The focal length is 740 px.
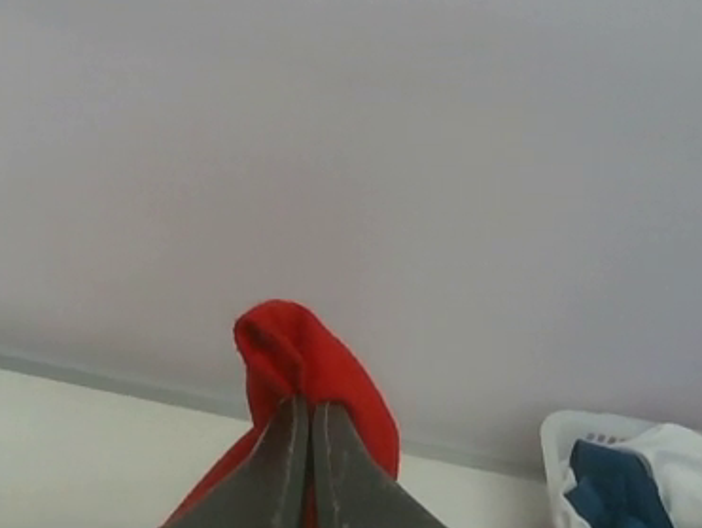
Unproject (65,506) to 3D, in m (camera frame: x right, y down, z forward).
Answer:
(-0.247, 0.208, 0.606)

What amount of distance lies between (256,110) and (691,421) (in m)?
0.50

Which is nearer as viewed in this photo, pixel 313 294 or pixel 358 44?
pixel 358 44

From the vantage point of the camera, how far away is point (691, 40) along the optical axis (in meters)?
0.53

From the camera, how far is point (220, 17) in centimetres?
54.3

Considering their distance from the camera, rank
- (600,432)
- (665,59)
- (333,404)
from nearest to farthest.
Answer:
(333,404) < (665,59) < (600,432)

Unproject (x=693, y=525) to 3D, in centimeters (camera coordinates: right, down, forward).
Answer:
(28.9, 22.0, 61.6)

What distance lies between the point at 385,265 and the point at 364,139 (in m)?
0.12

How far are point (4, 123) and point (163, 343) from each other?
24.4 centimetres

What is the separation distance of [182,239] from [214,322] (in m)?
0.09

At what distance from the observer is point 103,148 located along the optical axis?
0.60 metres

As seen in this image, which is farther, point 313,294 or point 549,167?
point 313,294

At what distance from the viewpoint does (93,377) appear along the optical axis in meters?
0.74

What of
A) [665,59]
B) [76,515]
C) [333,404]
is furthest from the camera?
[76,515]

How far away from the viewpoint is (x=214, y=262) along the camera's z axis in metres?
0.66

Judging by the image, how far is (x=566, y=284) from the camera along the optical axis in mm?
641

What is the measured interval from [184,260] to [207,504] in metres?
0.59

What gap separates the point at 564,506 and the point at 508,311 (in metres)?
0.18

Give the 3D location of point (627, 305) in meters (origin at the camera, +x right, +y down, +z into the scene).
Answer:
(0.237, 0.037, 0.647)

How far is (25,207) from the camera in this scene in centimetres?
64.3

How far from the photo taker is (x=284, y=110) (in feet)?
1.89

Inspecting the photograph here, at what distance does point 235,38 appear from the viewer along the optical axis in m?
0.55
